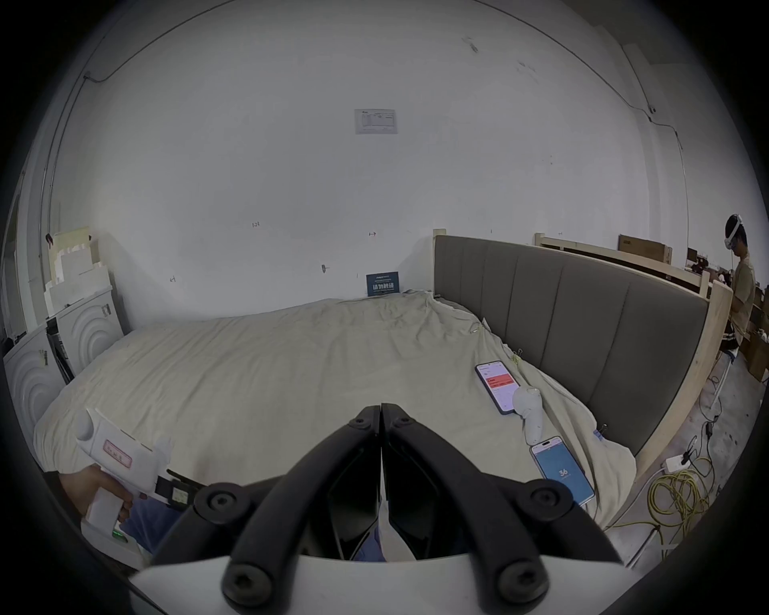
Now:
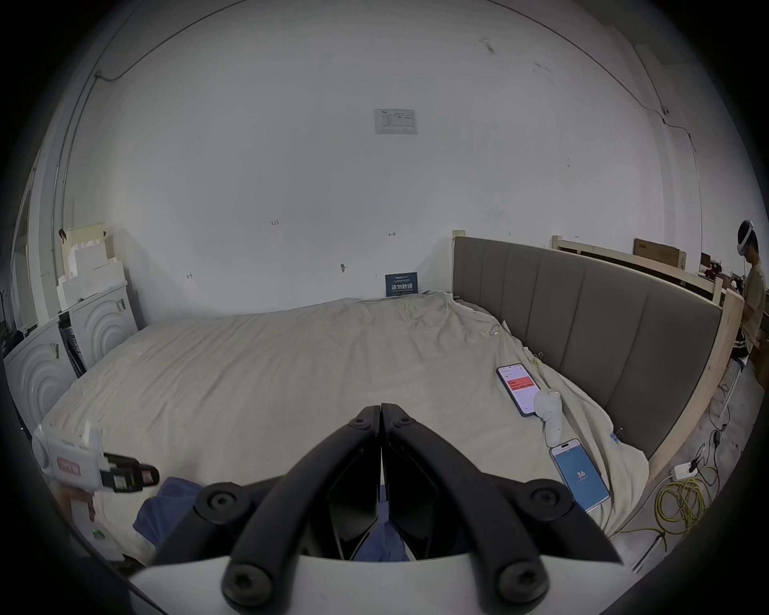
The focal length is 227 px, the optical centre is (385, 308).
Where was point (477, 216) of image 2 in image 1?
[458, 215]
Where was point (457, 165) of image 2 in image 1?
[438, 164]
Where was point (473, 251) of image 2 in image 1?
[453, 249]
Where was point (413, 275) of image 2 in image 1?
[395, 275]
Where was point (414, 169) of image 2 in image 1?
[395, 168]
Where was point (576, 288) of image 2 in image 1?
[554, 284]
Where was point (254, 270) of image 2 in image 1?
[235, 272]
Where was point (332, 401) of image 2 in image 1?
[310, 402]
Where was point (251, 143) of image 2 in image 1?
[232, 145]
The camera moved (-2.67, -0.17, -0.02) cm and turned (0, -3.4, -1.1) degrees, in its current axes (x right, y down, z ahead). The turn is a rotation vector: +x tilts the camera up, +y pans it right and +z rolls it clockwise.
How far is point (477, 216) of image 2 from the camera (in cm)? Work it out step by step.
Same point in image 1: (458, 215)
Lens distortion: too large to triangulate
Depth by eye ≈ 117.3 cm
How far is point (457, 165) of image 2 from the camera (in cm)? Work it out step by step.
Same point in image 1: (438, 164)
Lens distortion: too large to triangulate
Depth by eye ≈ 106.4 cm
